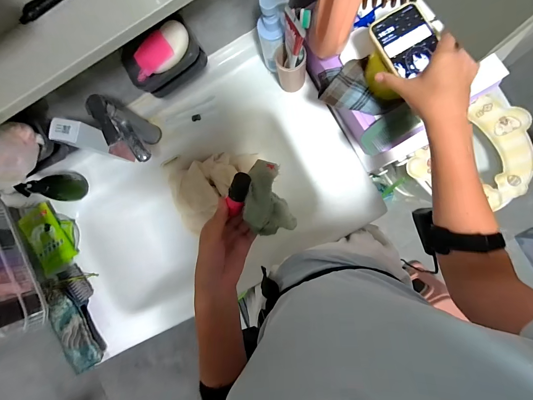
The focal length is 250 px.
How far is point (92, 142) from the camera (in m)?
0.508
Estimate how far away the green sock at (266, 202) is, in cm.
34.1
